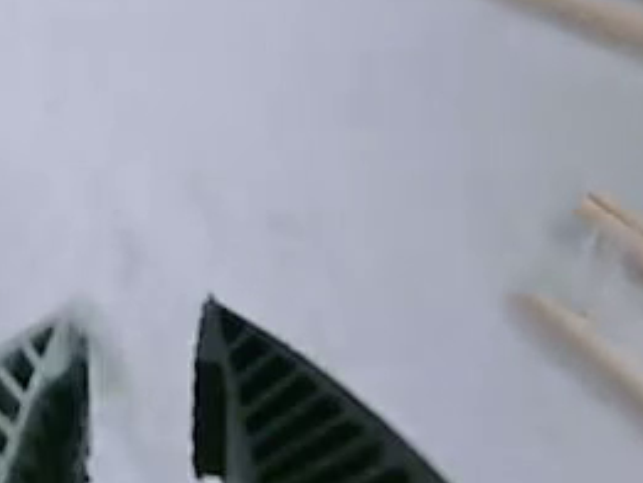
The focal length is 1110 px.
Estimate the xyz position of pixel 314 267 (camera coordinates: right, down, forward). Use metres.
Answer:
(-0.002, 0.006, 0.247)

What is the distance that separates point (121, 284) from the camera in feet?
0.804

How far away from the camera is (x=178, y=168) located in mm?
254

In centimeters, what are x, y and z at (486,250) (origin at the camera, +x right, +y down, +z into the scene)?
(3.5, 0.1, 24.9)

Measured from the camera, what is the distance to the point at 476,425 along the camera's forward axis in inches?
9.37

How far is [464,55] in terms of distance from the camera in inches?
10.36

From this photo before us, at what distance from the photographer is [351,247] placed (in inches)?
9.79

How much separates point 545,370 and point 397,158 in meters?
0.054

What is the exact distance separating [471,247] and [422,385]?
0.105 feet

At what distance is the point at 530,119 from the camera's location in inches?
10.17

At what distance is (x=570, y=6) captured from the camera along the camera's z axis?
0.877 ft

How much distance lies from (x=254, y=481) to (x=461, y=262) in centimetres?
14.8

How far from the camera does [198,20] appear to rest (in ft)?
0.871

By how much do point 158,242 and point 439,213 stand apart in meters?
0.062

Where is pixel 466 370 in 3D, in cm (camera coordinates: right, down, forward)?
(2.9, 2.6, 24.1)

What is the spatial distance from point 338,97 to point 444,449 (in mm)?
81

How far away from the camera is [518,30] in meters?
0.265

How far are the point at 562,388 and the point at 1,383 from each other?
0.150 meters
